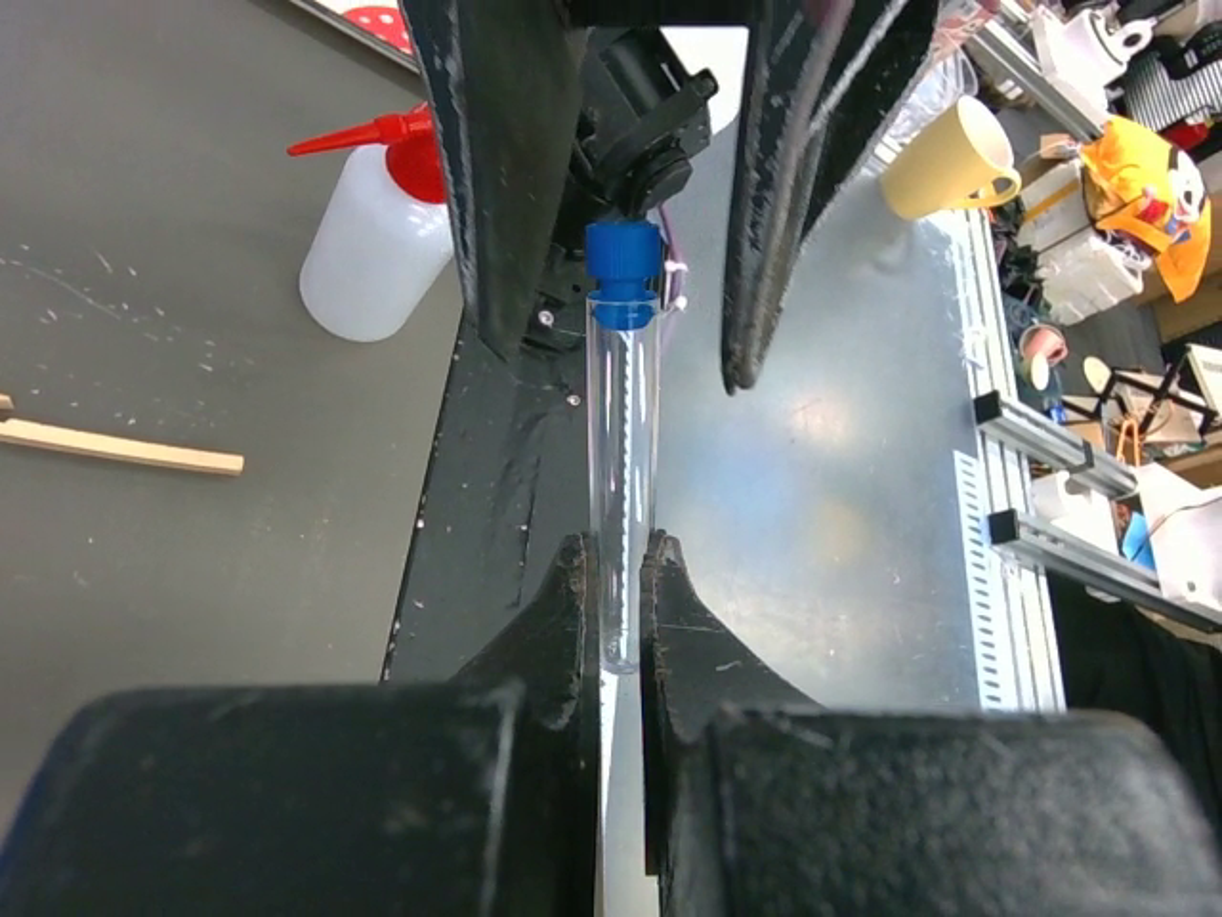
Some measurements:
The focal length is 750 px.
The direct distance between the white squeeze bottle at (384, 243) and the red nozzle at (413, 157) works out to 4.4 cm.
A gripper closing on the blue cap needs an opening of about 1.1 cm.
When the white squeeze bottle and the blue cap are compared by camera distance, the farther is the white squeeze bottle.
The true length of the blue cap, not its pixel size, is 1.8 cm.
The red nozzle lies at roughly 30.0 cm from the camera.
